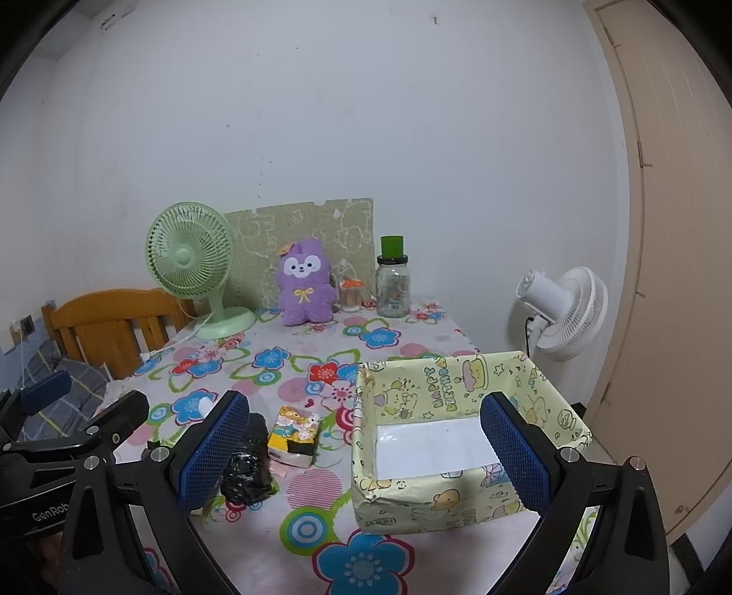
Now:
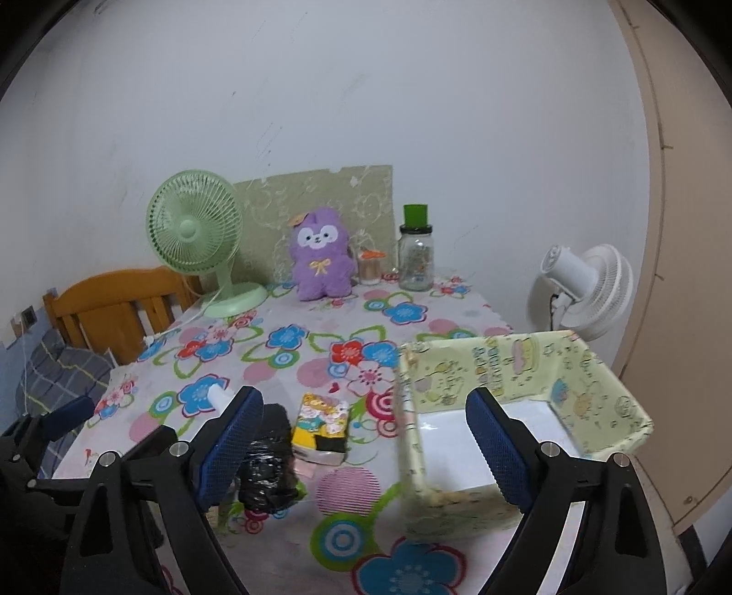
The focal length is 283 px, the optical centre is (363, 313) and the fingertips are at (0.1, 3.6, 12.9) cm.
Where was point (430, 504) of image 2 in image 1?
[363, 487]
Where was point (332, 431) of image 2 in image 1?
[303, 437]
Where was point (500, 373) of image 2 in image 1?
[452, 391]
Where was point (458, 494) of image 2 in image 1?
[387, 482]
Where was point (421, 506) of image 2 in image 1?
[357, 490]
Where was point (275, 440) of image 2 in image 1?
[253, 442]
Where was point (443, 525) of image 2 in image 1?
[382, 512]
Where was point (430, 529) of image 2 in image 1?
[372, 516]
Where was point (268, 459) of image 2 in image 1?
[246, 457]
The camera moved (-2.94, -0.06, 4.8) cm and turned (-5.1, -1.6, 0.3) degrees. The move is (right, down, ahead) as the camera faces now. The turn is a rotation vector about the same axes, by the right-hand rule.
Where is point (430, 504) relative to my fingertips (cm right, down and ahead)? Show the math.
Same point in image 1: (363, 487)
Lens distortion: too large to triangulate
Estimated depth: about 11.7 cm
Right of the camera: about 3.4 cm
Down from the camera: about 9.7 cm
From the fingertips = (right, down, depth) - fingertips = (3.4, 9.7, 11.7) - (0.1, 3.6, 12.9) = (3.3, 6.1, -1.2) cm
Is that point where the fingertips would close? no
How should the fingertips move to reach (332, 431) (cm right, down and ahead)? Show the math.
Same point in image 1: (303, 437)
Lens distortion: too large to triangulate
Estimated depth: about 25.9 cm
Right of the camera: about -3.0 cm
Down from the camera: about 11.5 cm
From the fingertips = (right, down, depth) - fingertips = (-3.0, 11.5, 25.9) - (0.1, 3.6, 12.9) = (-3.1, 7.9, 13.0) cm
Is that point where the fingertips would close? no
